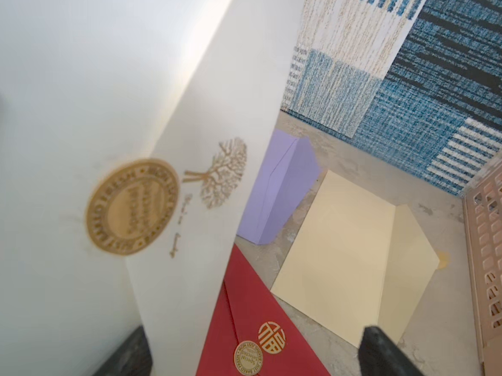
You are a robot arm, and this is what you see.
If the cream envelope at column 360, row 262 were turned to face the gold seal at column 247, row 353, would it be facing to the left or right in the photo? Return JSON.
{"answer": "left"}
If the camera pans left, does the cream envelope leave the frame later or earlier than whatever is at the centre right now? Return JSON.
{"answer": "earlier"}
